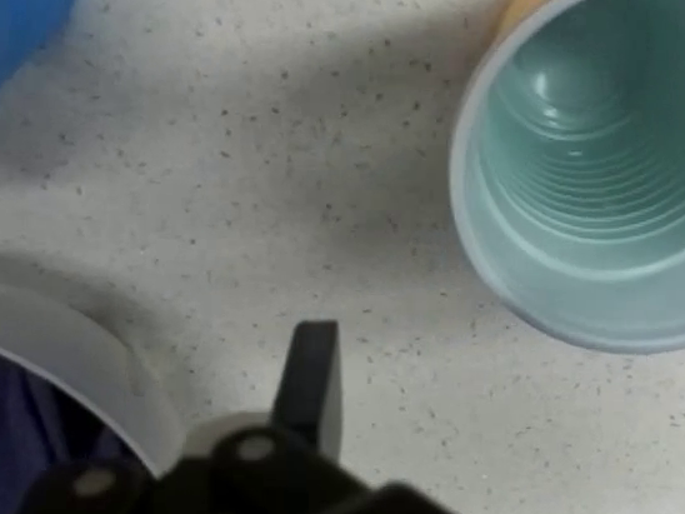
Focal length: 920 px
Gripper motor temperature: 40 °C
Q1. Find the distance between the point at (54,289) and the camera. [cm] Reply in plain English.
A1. About 37.7 cm.

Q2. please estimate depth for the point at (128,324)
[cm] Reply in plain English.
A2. Roughly 38.1 cm.

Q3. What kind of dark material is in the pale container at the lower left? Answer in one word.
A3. Cloth

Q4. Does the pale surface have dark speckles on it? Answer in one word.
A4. Yes

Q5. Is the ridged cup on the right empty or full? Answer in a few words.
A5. It looks empty

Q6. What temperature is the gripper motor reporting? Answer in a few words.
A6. 40 °C

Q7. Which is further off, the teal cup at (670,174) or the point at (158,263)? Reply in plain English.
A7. It's the point at (158,263).

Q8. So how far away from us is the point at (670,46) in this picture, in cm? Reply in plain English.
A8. 28.4 cm.

